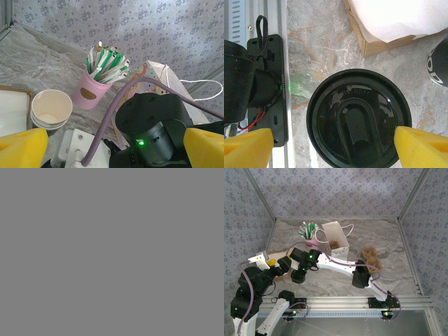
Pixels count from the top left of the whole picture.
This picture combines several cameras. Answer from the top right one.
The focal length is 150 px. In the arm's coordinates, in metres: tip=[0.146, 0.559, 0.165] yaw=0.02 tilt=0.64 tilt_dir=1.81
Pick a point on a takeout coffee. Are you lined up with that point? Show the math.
Takeout coffee: pixel (358, 116)
Where the gripper would land if lowered straight down: (338, 128)
Gap right in the image ≈ 0.016 m
Gap up in the image ≈ 0.010 m
Image right, in the arm's axes = (cos(yaw), sin(yaw)) = (cos(0.02), sin(0.02)) = (1.000, 0.020)
Image up, in the arm's axes = (-sin(yaw), cos(yaw)) = (-0.020, 1.000)
Move = gap right * image right + gap up * image up = 0.016 * (1.000, 0.020) + 0.010 * (-0.020, 1.000) = (0.016, 0.010) m
New position = tip + move = (0.146, 0.559) + (0.016, 0.010) = (0.162, 0.569) m
Distance to move = sqrt(0.016^2 + 0.010^2) = 0.019 m
Lined up (within 0.02 m)? 0.019 < 0.02, so yes
